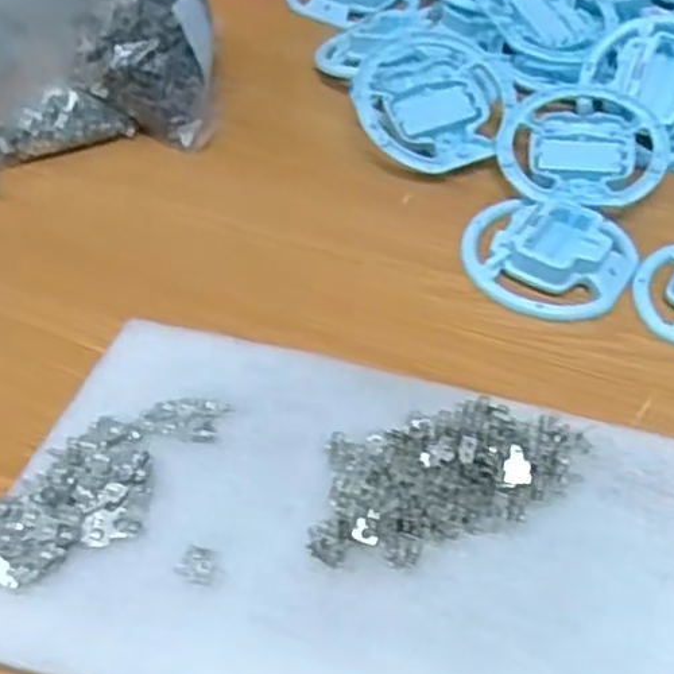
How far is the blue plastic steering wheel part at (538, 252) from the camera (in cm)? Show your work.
Endpoints: (460, 259), (638, 259)
Real size ≈ 10.2 cm
Size in the image = 638 - 460 = 178 px
Focal length ≈ 880 px
Distance from the camera = focal length · real size / size in the image = 880 · 10.2 / 178 = 50.4 cm
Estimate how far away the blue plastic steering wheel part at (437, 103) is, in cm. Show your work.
Endpoints: (349, 97), (507, 97)
Real size ≈ 10.2 cm
Size in the image = 507 - 349 = 158 px
Distance from the camera = focal length · real size / size in the image = 880 · 10.2 / 158 = 56.8 cm
